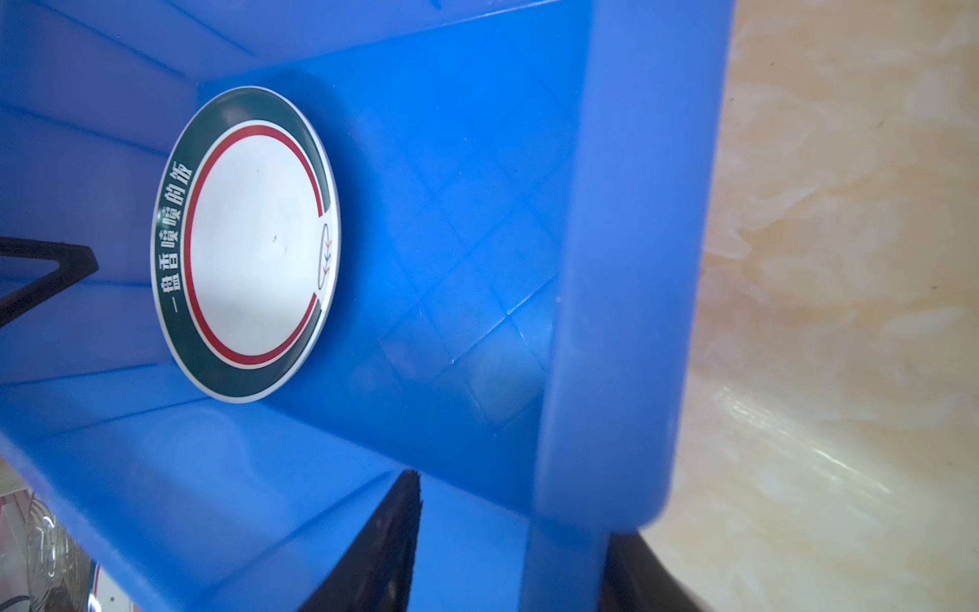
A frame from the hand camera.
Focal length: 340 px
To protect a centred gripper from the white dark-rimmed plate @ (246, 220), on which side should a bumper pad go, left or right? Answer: Left
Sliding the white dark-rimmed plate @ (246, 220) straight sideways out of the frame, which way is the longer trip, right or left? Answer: Right
